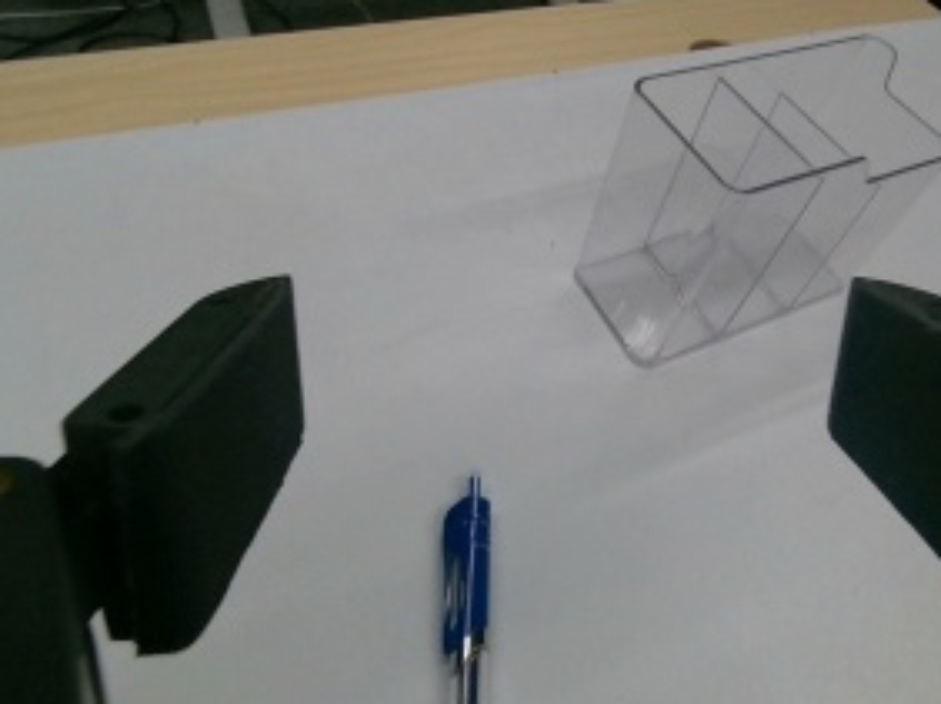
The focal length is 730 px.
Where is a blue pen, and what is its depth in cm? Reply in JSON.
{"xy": [468, 515], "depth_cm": 24.0}
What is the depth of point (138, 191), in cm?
31.4
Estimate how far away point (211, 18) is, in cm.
133.9
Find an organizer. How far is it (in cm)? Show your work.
Location: (779, 158)
Edge pixels: (586, 248), (913, 113)
Span in pixels = sqrt((913 - 586)**2 + (248 - 113)**2) = 354 px
True span ~ 14.4 cm
Distance from the camera = focal length * true span / span in pixels = 730 * 14.4 / 354 = 29.7 cm
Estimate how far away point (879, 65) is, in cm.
29.9
